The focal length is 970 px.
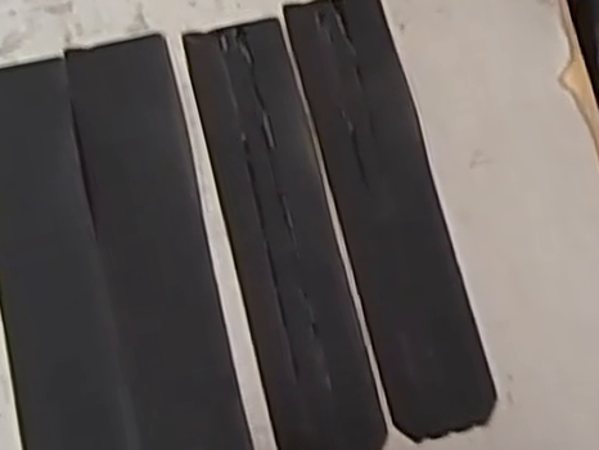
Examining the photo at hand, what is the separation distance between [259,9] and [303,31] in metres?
0.016

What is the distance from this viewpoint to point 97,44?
0.309 meters

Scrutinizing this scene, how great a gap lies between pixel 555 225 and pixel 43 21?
17.4cm

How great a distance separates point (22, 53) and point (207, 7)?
2.39 inches

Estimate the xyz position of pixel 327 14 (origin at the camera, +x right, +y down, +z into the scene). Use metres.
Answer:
(0.009, -0.068, 0.312)

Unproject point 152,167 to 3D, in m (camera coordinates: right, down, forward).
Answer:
(-0.046, -0.018, 0.303)

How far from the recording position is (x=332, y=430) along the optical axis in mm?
289

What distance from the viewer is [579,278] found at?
11.72 inches

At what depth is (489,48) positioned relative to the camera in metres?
0.310

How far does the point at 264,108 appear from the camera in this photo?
305 millimetres

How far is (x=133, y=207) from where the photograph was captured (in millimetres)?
301

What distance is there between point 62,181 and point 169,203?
0.034 metres

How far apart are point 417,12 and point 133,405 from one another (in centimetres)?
15.2

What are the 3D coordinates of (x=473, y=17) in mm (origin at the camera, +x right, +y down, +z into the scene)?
(56, -67, 311)

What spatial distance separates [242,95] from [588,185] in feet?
0.364

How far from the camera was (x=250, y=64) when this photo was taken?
30.8cm

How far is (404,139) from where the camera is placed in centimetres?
30.5

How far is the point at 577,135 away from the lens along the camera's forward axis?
301mm
